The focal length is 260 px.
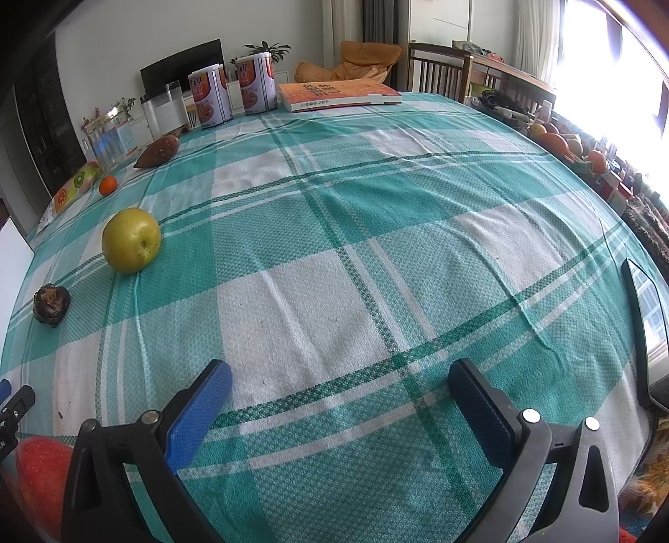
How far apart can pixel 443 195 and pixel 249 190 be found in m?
0.165

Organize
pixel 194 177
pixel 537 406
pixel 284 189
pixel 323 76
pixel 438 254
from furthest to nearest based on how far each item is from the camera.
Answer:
1. pixel 323 76
2. pixel 194 177
3. pixel 284 189
4. pixel 438 254
5. pixel 537 406

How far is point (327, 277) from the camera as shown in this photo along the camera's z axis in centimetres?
14.5

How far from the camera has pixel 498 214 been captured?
179 mm

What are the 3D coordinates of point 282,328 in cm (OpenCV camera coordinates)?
(-2.8, 2.1, 12.6)

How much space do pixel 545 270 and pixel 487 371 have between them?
0.100m

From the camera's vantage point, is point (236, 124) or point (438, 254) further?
point (236, 124)

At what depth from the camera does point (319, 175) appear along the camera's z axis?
0.697ft

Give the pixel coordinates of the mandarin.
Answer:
[108,185]

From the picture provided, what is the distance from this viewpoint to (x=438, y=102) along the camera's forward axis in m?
0.419

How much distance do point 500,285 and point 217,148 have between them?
0.355 m

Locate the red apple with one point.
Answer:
(40, 476)

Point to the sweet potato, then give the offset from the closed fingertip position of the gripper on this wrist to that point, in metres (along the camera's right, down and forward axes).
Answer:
(158, 151), offset (-0.257, -0.229, 0.132)

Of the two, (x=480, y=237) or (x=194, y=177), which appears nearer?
(x=480, y=237)

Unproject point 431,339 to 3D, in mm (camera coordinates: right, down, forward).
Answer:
(46, 26, 120)

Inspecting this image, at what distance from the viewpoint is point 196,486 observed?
76 mm

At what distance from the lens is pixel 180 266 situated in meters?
0.155

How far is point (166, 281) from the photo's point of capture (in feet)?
0.484

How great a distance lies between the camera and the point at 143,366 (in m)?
0.111

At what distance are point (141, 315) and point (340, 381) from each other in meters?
0.134

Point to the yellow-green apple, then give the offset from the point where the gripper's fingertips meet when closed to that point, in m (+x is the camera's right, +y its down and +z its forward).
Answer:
(131, 239), offset (-0.142, -0.069, 0.002)
